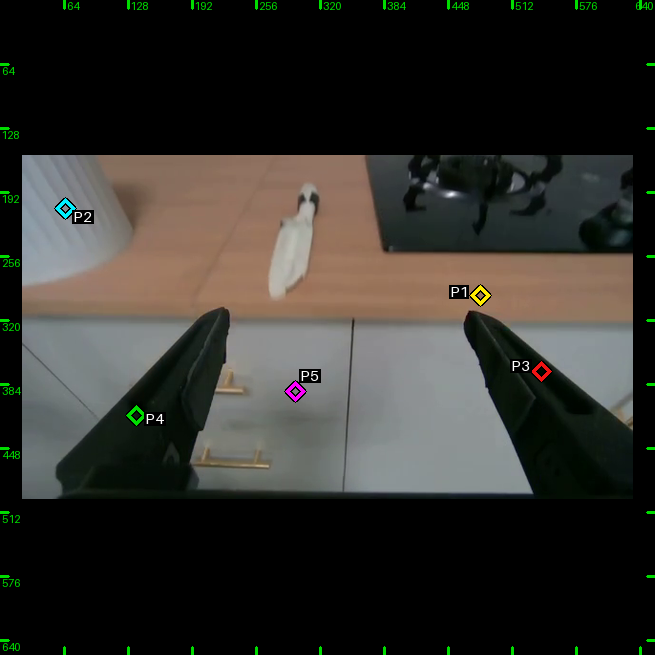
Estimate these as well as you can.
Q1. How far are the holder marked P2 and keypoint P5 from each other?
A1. 31.2 cm

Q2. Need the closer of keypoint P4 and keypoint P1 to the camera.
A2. Keypoint P4 is closer.

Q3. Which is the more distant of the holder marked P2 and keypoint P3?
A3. The holder marked P2 is the more distant one.

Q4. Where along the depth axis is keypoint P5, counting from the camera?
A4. It's about 39.2 cm away.

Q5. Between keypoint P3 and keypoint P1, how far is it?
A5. About 23.0 cm.

